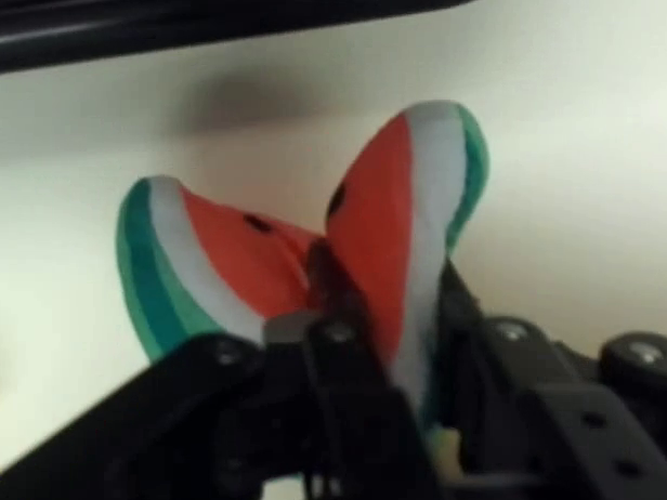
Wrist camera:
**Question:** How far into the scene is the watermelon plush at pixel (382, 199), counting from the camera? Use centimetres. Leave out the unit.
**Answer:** 16.0

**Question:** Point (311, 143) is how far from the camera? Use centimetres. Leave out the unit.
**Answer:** 21.3

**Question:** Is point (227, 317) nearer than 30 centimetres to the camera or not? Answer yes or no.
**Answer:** Yes.

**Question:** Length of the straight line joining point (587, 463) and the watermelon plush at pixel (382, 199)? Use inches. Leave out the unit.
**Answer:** 2.9

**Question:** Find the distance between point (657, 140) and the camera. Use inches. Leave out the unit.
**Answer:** 8.9

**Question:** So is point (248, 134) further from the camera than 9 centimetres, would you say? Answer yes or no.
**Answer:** Yes.

